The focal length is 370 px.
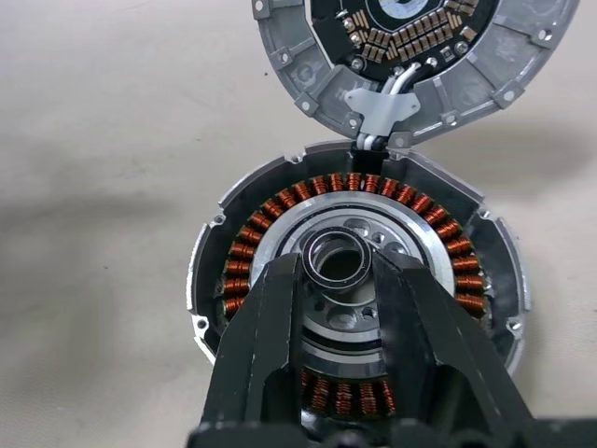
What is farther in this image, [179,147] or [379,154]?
[179,147]

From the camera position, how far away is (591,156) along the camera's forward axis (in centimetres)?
15.0

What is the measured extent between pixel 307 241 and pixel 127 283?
76 millimetres

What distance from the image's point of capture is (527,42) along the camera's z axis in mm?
104

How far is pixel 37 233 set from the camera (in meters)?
0.153

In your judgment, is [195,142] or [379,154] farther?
[195,142]

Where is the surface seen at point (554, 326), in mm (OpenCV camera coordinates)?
(84, 33, 117)

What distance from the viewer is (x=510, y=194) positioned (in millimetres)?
143

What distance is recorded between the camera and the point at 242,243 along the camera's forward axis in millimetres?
112

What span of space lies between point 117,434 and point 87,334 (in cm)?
3.6

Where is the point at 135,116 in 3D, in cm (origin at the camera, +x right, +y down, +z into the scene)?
(-8.1, -5.5, 18.7)

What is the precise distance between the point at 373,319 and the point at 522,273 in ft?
0.141

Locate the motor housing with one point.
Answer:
(338, 361)

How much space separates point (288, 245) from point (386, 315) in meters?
0.035

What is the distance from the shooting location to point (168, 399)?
4.59 inches

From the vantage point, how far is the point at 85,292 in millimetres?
138

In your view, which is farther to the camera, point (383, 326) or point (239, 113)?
point (239, 113)

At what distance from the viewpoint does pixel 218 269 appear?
4.36 inches
